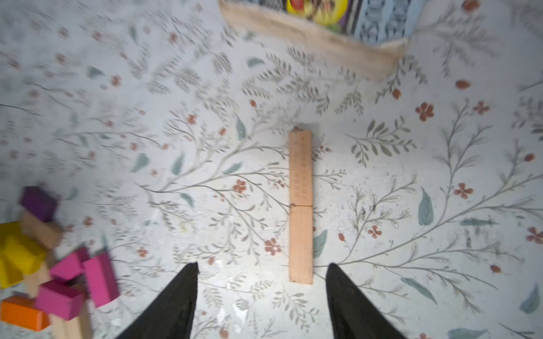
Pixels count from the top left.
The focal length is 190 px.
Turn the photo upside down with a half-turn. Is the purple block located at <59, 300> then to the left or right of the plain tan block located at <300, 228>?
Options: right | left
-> right
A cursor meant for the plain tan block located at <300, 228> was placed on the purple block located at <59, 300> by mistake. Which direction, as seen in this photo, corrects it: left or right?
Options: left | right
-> right
